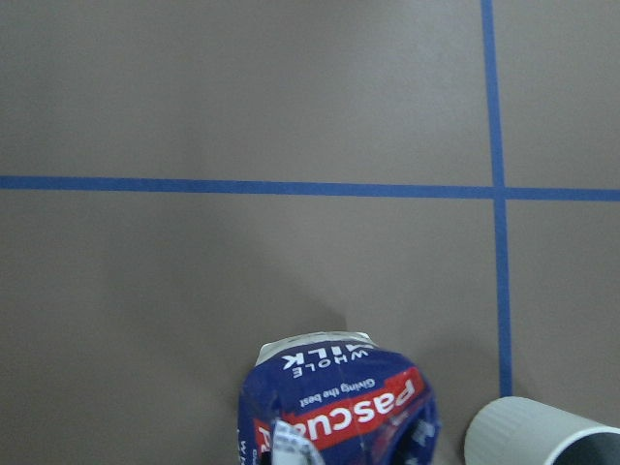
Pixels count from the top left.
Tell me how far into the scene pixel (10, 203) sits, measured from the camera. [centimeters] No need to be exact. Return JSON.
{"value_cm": 33}
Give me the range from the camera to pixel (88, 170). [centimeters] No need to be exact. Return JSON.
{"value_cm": 33}
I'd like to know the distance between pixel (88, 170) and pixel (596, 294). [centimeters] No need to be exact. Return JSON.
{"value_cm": 40}
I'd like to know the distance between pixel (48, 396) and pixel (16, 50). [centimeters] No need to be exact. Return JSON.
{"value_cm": 26}
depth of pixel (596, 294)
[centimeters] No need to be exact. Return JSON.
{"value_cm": 35}
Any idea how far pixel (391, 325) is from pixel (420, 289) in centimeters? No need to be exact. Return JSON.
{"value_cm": 4}
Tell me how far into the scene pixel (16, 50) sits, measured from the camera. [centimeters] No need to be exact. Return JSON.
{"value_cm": 34}
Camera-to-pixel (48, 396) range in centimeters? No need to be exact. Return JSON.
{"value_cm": 31}
